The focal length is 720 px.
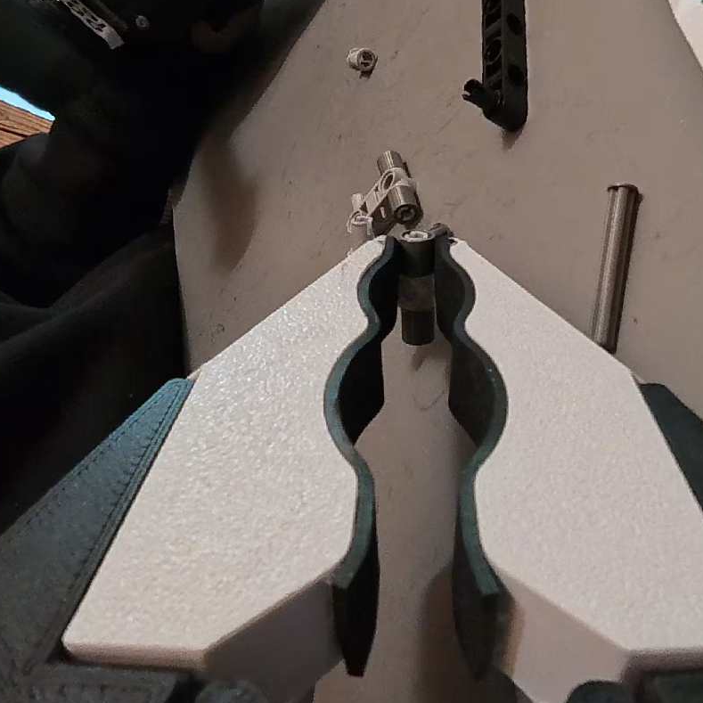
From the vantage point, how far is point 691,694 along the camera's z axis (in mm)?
60

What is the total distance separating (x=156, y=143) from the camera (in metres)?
0.376

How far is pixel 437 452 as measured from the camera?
6.40 inches

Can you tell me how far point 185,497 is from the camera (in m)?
0.081

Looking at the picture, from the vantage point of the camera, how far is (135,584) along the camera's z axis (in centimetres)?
7.2

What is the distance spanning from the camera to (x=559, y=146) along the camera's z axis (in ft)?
0.499

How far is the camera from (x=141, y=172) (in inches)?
15.19

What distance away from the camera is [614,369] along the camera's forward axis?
95 mm

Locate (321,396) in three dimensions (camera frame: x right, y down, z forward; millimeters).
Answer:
(-3, 5, 93)

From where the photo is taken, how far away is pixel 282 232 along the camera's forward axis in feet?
0.872
